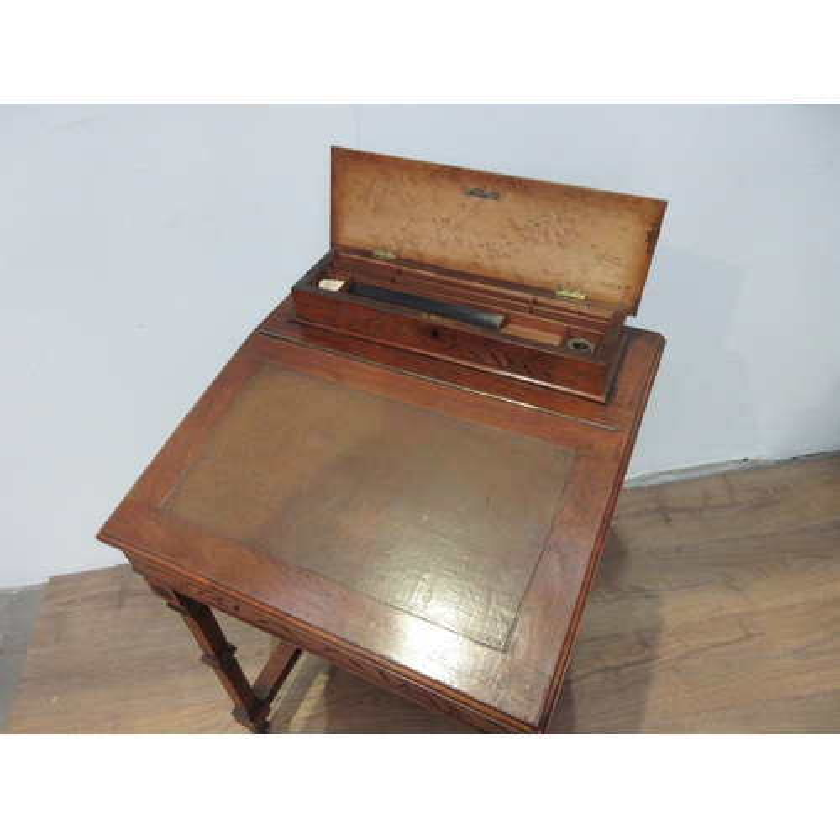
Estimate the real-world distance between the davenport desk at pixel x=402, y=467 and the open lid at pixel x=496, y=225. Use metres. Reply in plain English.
It's about 0.32 m.
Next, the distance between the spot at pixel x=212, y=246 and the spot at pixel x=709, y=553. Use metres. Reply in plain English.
Close to 1.03 m.
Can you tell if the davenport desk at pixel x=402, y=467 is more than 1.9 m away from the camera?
nope
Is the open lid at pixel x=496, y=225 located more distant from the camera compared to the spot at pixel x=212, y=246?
nope
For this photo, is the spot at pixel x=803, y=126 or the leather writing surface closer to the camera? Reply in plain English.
I'd say the leather writing surface.
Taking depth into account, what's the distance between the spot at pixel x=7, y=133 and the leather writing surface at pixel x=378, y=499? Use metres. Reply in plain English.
The distance is about 0.67 m.
